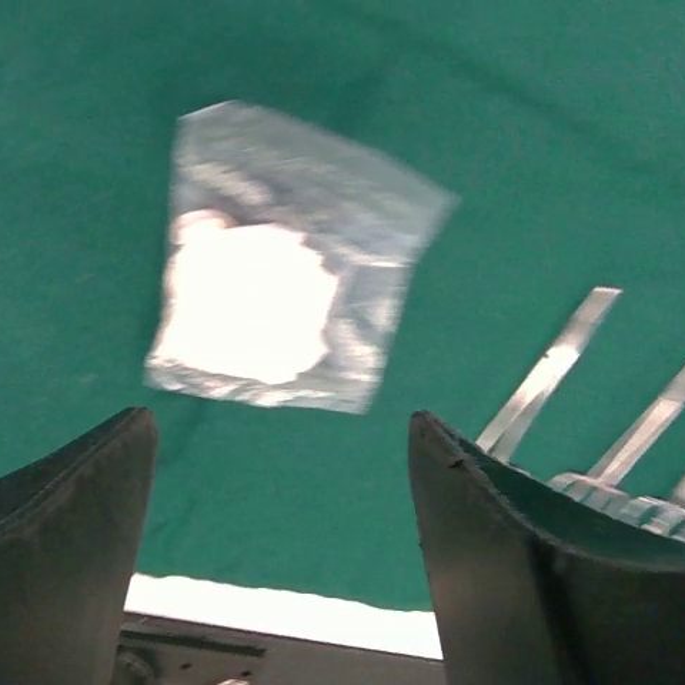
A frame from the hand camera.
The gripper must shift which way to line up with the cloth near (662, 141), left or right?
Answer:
right
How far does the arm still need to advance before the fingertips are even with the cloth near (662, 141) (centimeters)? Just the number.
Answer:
16.4
